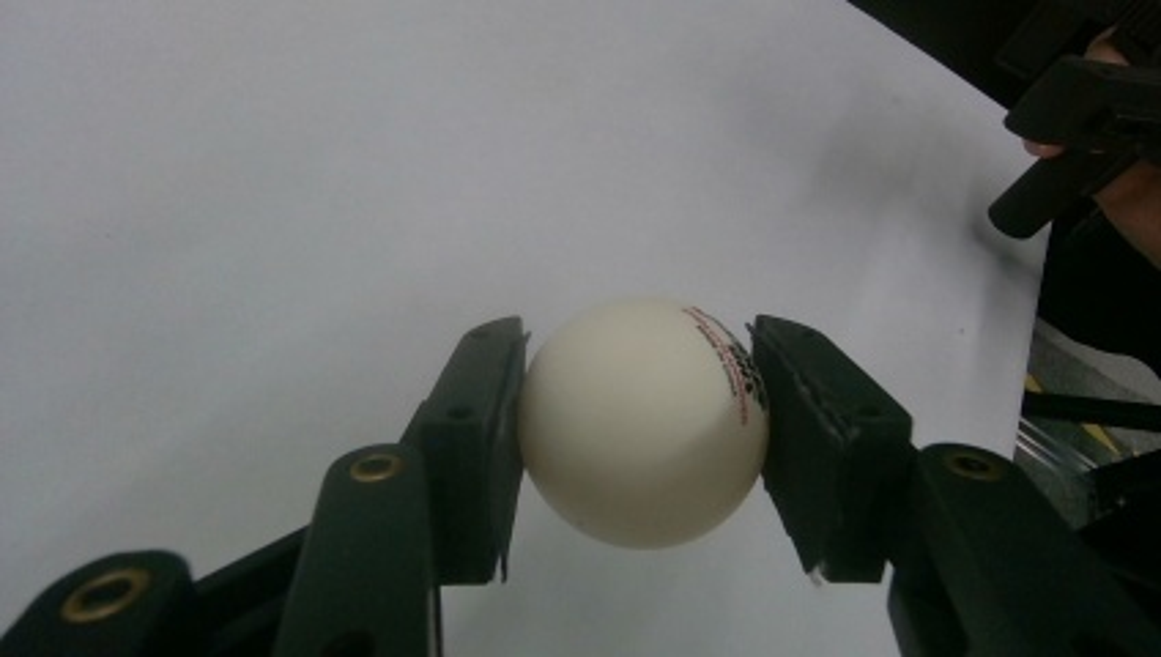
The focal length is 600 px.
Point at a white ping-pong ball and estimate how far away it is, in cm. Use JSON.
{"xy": [642, 395], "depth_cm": 7.4}
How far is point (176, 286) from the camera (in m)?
0.16
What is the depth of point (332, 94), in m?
0.22
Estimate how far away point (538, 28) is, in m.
0.28
